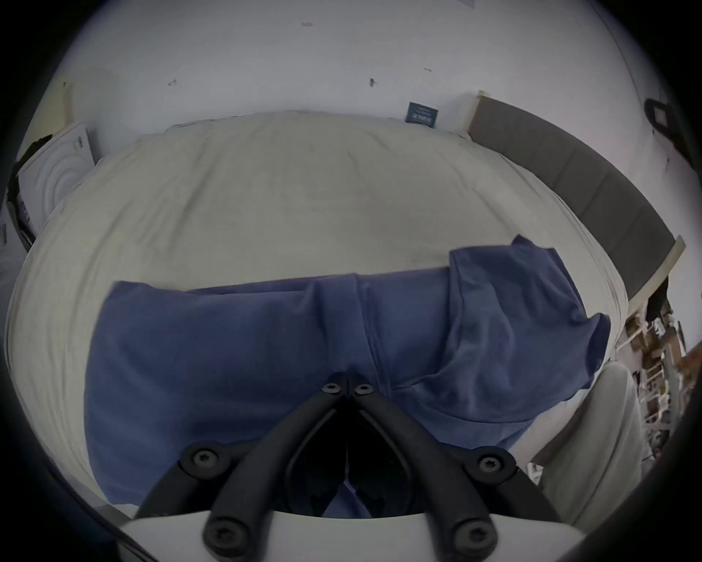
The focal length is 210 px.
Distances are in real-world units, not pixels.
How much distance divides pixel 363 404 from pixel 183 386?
10.7cm

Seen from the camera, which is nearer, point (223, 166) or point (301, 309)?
point (301, 309)

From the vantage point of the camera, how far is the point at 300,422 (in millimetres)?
62

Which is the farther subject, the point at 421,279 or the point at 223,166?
the point at 223,166

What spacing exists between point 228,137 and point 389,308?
49.9cm

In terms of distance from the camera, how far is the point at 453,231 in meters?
0.233

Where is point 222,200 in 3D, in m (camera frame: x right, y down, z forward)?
(-0.146, -0.093, 0.196)

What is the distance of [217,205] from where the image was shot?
191 mm

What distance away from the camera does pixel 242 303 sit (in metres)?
0.124

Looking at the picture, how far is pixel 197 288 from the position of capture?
0.436ft

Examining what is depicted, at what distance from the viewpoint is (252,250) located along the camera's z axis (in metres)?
0.163

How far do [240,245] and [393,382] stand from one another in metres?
0.162

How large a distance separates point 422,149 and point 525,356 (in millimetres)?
490

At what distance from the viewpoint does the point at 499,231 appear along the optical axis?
0.261 metres

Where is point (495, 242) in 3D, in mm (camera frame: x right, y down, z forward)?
(200, -56, 242)

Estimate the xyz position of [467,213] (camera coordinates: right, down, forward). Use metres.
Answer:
(0.171, -0.101, 0.267)

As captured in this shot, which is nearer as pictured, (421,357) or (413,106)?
(421,357)

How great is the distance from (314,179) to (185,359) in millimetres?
242

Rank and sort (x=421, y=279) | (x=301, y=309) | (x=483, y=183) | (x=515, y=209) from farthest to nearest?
1. (x=483, y=183)
2. (x=515, y=209)
3. (x=421, y=279)
4. (x=301, y=309)

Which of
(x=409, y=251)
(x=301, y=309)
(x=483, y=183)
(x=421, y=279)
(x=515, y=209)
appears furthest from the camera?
(x=483, y=183)

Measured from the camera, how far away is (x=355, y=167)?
0.936 feet

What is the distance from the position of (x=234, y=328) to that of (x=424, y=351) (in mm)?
126

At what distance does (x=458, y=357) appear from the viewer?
125 mm
